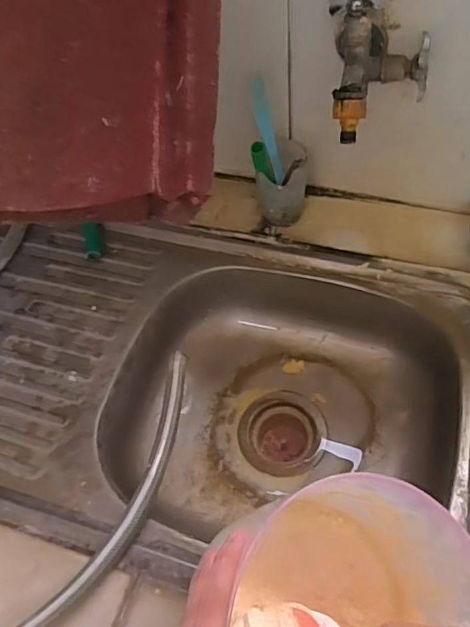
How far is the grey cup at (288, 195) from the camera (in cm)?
66.6
